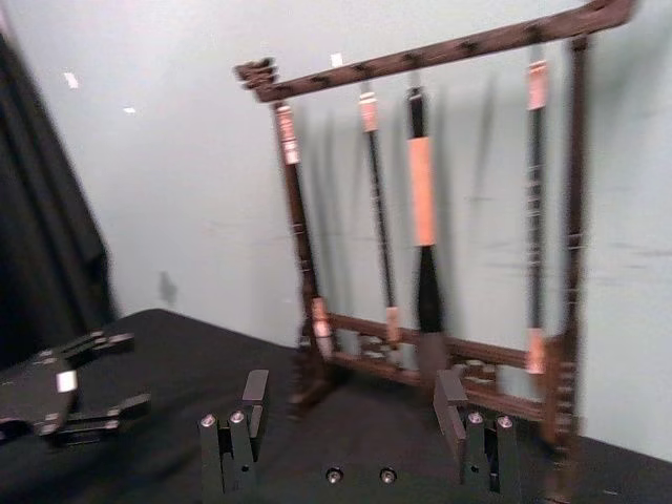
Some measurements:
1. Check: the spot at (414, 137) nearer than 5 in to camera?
nope
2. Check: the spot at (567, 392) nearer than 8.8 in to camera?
nope
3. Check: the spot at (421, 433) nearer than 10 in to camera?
nope
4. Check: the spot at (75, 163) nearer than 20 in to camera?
nope
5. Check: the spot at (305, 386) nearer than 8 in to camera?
nope
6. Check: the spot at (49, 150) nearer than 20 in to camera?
nope
